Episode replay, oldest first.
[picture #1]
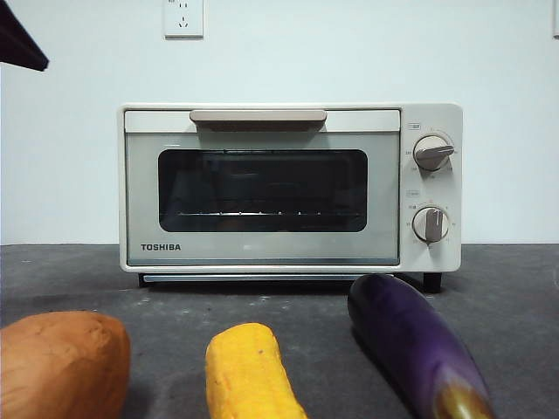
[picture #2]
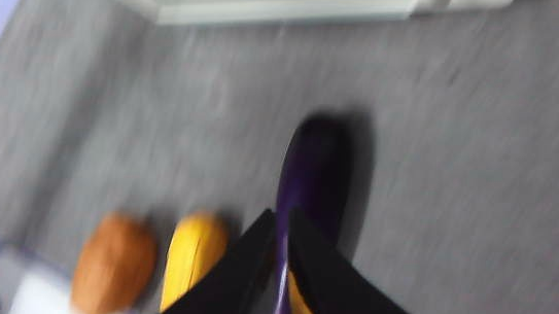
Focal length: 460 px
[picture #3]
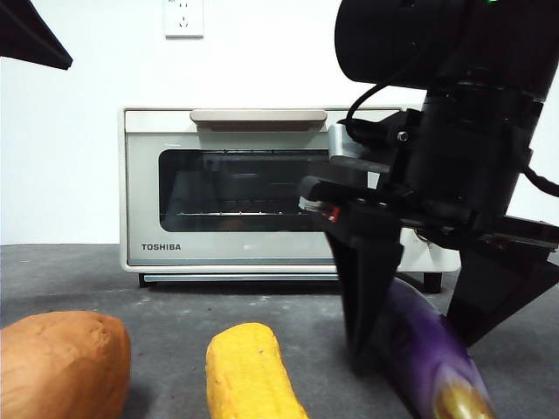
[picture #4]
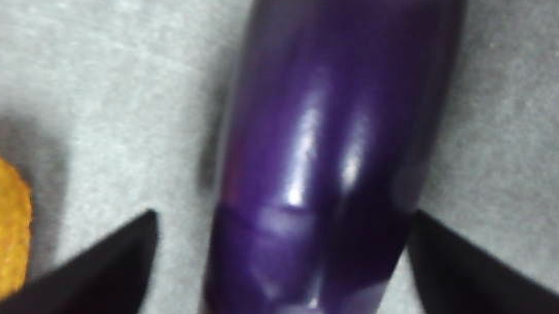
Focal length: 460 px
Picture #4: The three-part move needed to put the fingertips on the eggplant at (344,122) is 0.4 inches right, 1.6 inches up and 1.2 inches back.
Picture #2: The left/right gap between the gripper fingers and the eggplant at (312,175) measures 0.8 inches right.
